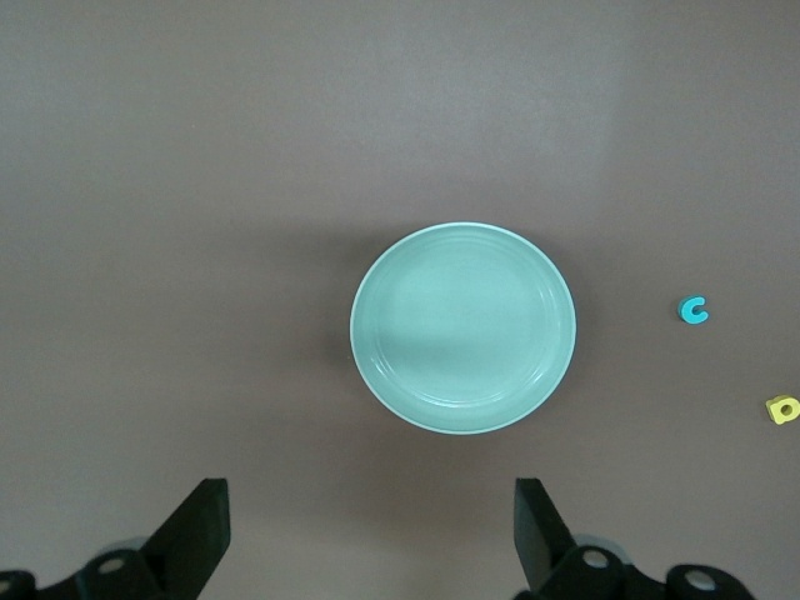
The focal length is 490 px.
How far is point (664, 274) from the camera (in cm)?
42.7
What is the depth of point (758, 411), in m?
0.457
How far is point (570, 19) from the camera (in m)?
0.377
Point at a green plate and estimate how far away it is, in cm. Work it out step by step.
Pixel: (463, 319)
Edge pixels: (350, 328), (575, 328)
Span in pixels = 575 - 350 = 225 px
Physical span ≈ 19.7 cm
Distance = focal length × physical span / span in pixels = 490 × 19.7 / 225 = 42.9 cm
